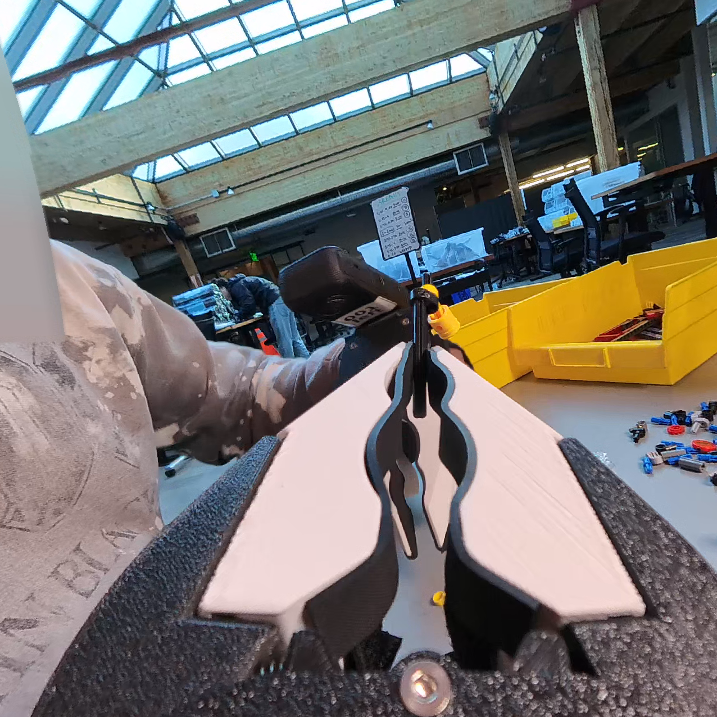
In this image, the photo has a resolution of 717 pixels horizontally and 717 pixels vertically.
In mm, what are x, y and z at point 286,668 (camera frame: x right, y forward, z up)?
(-9, 56, -40)

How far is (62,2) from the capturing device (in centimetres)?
549.0

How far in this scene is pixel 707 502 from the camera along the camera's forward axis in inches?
9.62

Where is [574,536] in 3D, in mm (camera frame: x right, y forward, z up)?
(36, 68, -30)

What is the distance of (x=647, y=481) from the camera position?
285mm

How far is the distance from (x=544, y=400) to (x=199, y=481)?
2.271 ft

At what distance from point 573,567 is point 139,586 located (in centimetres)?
6.5

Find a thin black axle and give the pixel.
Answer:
(418, 385)

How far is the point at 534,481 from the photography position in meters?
0.080

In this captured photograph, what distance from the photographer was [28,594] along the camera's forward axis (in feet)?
0.854

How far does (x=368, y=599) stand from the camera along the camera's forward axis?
0.223 feet

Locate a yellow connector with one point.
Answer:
(443,321)

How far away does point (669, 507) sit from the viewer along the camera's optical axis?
252 mm

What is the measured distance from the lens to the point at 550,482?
0.259ft
